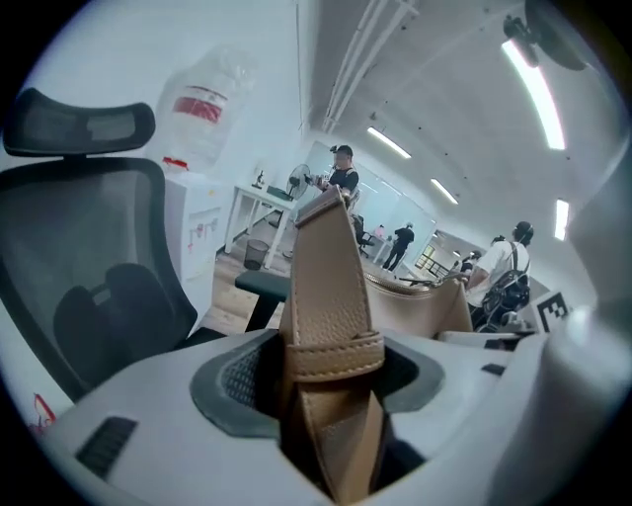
the spot at pixel (344, 169) distance from viewpoint = 5 ft.
depth gap the spot at pixel (284, 212) vs the light tan strap at (332, 325) = 4 ft.
larger camera distance the spot at pixel (353, 174) or the spot at pixel (291, 151) = The spot at pixel (291, 151).
the spot at pixel (256, 266) depth = 5 ft.
the spot at pixel (422, 249) depth = 16 ft.
depth of the spot at pixel (227, 148) = 3 ft.
the light tan strap at (332, 325) to the spot at pixel (353, 174) straight line = 6 ft.
line length the spot at pixel (256, 266) to the spot at pixel (291, 151) = 9 ft.
